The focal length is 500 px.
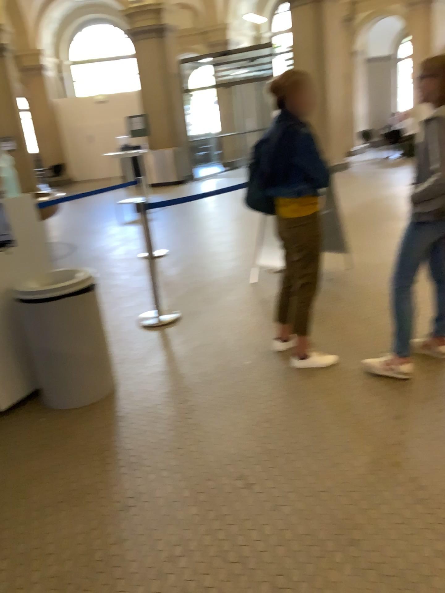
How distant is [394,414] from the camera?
2.44 meters

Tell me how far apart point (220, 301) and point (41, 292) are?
1.89 metres

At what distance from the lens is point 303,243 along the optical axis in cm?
283

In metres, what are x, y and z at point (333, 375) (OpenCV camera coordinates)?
(0.64, 0.47, 2.87)

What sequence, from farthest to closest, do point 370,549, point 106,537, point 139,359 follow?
point 139,359, point 106,537, point 370,549

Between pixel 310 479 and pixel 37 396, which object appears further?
pixel 37 396

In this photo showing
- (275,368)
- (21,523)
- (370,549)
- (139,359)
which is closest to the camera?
(370,549)

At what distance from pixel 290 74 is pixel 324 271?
95.7 inches

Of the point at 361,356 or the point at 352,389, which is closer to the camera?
the point at 352,389

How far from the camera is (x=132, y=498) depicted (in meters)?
2.09

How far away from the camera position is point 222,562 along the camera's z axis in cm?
172

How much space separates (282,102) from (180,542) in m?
2.13

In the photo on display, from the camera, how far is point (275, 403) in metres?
2.67

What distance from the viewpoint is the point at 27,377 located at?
3.00 metres

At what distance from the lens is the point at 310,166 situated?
2.71 metres

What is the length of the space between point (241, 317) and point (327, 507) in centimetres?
210

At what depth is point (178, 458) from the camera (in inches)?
90.9

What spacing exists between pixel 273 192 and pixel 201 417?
4.27 ft

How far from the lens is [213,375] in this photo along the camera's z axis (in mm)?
3041

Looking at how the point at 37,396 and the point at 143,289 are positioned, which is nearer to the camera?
the point at 37,396

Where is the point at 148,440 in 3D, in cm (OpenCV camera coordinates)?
(-37, 73, 247)

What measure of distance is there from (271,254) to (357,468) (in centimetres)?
306

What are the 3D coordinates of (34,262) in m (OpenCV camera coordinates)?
(-1.16, -0.20, 3.06)
